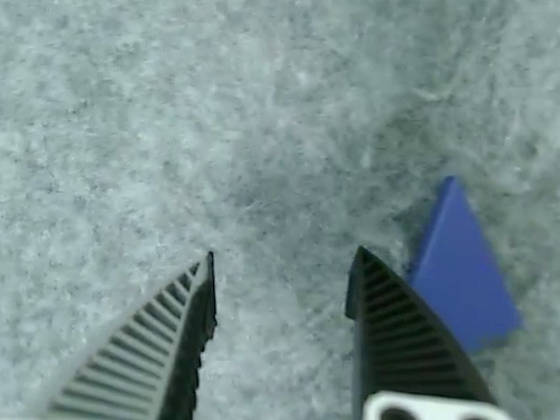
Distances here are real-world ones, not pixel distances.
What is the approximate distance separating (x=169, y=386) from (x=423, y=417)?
0.043 meters

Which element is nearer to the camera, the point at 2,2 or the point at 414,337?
the point at 414,337

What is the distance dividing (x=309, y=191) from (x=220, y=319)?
50mm

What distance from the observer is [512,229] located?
15.0 cm

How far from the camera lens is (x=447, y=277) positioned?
0.460 feet

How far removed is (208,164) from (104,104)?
0.038 m

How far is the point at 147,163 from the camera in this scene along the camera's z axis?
0.150 m

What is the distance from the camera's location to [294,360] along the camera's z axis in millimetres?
152

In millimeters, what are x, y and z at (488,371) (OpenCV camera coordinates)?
(65, 50, 152)

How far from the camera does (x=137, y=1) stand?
14.8 cm

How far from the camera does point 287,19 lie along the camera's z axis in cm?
14.8

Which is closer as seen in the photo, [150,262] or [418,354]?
[418,354]

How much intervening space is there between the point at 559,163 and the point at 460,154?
0.098ft

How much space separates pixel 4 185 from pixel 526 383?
0.577ft

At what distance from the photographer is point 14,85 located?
0.149 meters

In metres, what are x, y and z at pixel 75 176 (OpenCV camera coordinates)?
(-0.065, -0.011, 0.151)

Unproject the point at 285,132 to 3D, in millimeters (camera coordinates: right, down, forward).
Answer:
(2, -24, 149)

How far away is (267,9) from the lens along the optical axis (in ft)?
0.487

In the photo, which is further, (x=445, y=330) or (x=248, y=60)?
(x=248, y=60)

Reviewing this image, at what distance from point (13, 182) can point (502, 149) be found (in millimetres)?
153

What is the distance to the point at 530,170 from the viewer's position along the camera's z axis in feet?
0.490
